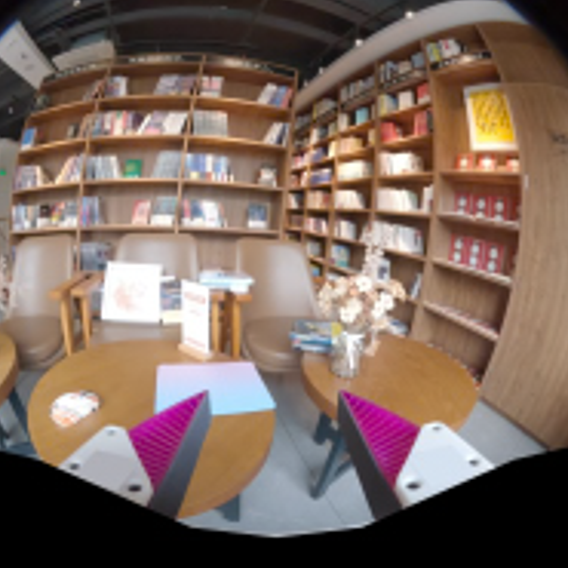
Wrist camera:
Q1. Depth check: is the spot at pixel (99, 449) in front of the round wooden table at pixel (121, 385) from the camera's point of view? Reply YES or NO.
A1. YES

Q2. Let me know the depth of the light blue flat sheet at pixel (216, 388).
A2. around 0.581 meters

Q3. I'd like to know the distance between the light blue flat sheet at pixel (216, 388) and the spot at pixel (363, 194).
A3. around 2.936 meters

